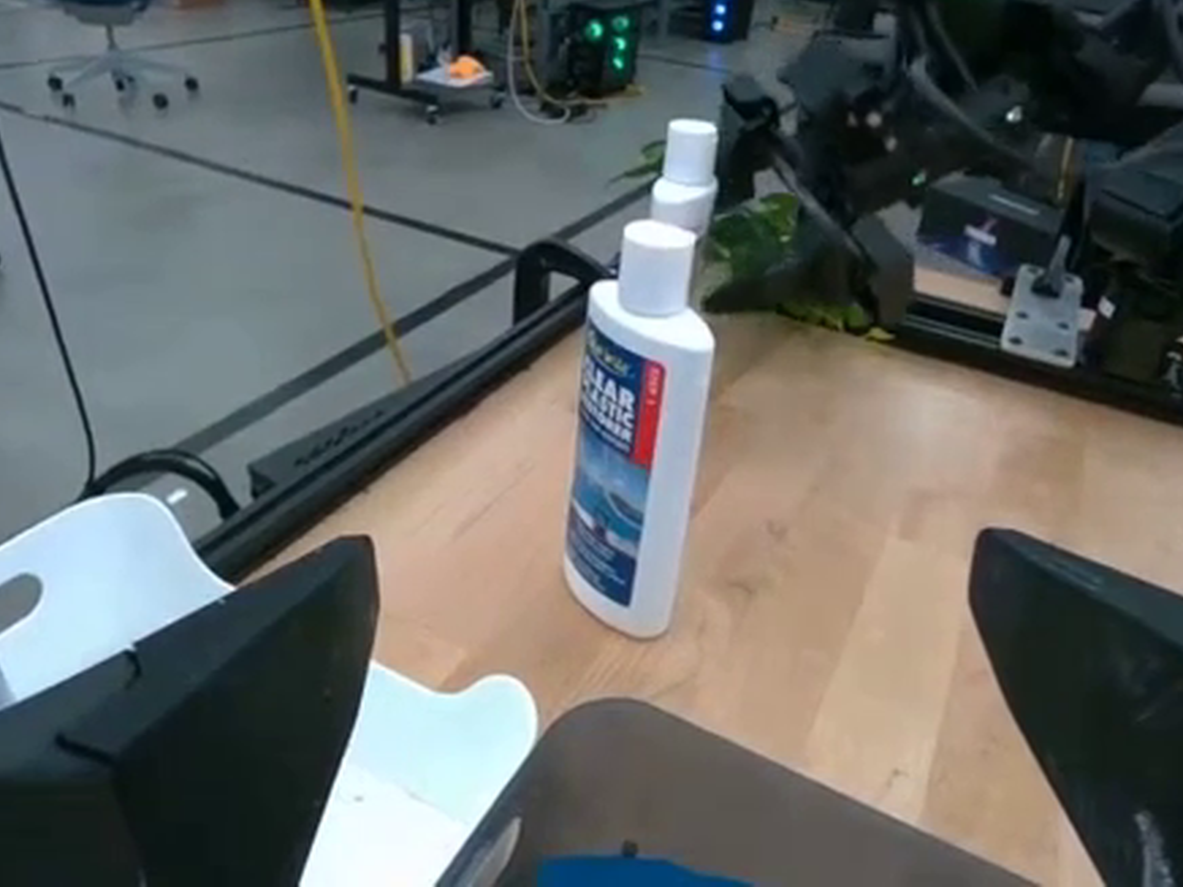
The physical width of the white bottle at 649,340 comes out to 5 cm.
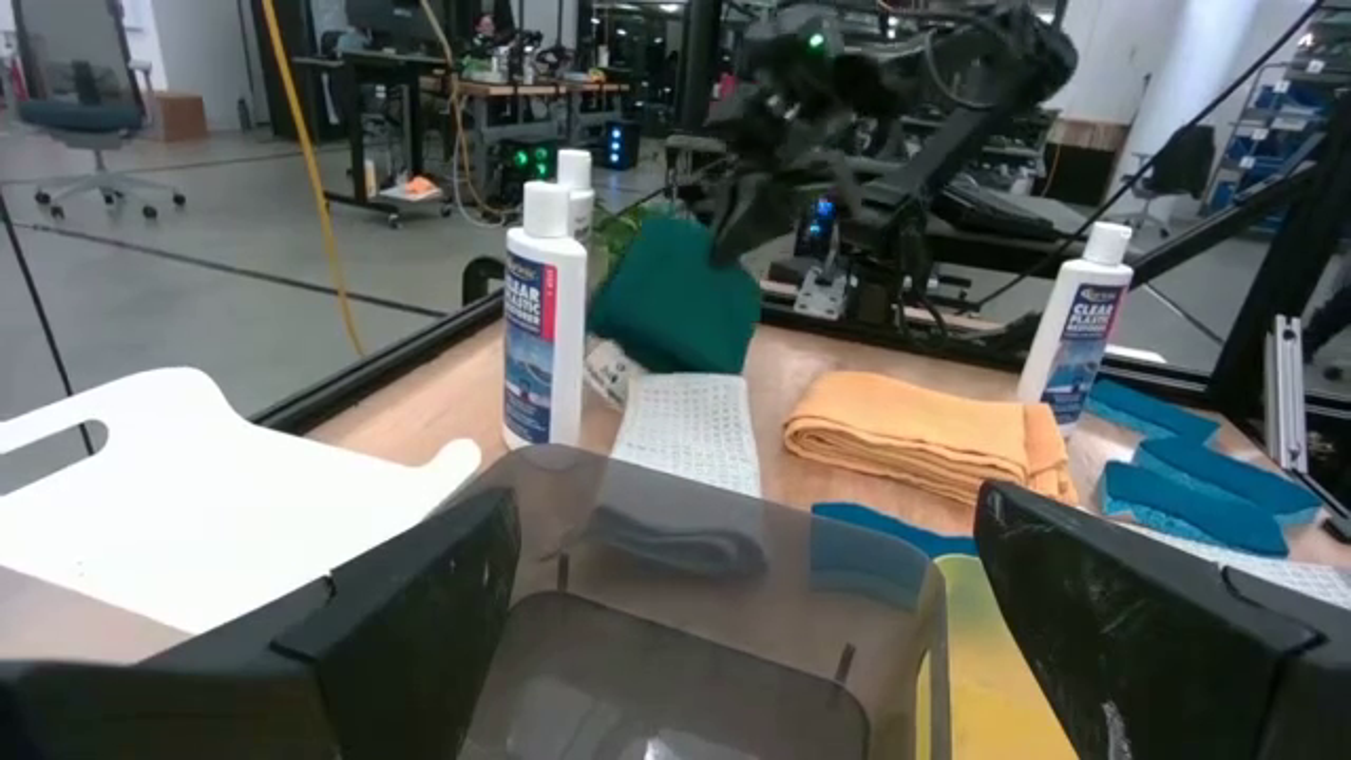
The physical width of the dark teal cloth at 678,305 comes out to 13 cm.
